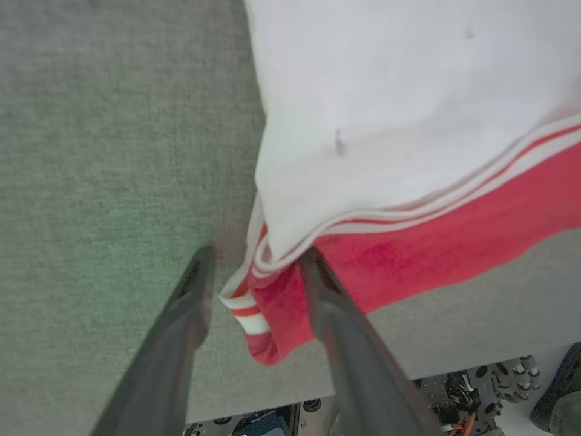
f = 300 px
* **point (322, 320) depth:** 79 mm
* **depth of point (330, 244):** 119 mm
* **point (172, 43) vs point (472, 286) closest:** point (172, 43)
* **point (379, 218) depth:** 117 mm
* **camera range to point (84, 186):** 91 mm
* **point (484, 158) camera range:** 121 mm
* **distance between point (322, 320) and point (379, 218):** 53 mm
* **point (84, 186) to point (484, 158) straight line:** 147 mm
